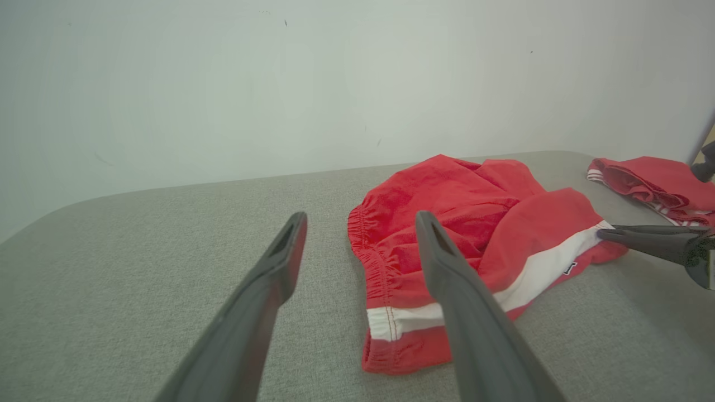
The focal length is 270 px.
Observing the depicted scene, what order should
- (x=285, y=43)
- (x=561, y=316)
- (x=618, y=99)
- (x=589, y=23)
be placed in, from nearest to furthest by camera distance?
(x=561, y=316) → (x=285, y=43) → (x=589, y=23) → (x=618, y=99)

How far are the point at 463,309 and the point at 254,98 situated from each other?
602mm

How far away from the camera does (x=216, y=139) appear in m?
0.577

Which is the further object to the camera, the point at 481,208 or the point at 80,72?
the point at 80,72

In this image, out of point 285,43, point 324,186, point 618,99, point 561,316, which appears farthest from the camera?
point 618,99

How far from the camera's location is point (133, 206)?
386 millimetres

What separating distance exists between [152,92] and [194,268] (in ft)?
1.475

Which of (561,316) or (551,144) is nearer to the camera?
(561,316)

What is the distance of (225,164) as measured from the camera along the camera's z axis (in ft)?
1.989

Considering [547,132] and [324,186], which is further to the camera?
[547,132]

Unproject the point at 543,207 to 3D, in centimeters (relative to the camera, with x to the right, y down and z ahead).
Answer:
(19.3, -0.5, 27.6)

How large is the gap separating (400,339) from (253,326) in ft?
0.426

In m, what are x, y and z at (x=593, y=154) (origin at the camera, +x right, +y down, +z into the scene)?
(0.749, -0.186, 0.830)

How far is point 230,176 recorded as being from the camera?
62.1 centimetres

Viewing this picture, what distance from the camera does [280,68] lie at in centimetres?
54.0

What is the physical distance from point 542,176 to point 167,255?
0.553 metres

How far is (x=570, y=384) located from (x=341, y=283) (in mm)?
189

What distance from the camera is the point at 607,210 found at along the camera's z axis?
1.164ft

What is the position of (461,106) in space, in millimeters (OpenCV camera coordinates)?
(255, -262, 660)

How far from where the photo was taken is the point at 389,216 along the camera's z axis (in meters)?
0.287

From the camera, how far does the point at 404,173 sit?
321 mm

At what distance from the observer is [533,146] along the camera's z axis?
76.3 cm

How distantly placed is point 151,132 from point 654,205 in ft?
2.886
